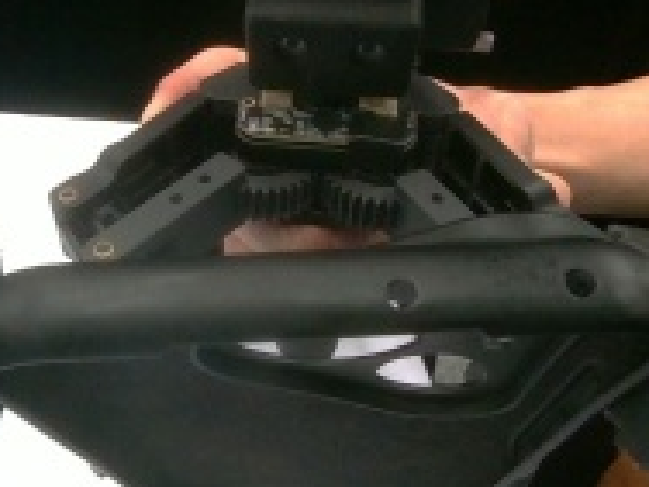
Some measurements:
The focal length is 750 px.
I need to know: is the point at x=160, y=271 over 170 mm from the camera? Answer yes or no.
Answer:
no
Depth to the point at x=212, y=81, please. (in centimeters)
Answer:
Somewhere near 21.4 cm.
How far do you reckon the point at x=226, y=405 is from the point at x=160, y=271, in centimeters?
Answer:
Roughly 2.9 cm in a straight line.
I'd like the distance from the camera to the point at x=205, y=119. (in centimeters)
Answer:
20.6 cm or so.
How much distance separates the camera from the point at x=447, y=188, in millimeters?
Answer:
The camera is 215 mm from the point at x=447, y=188.
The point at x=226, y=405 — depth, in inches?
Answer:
Depth: 4.0 in.
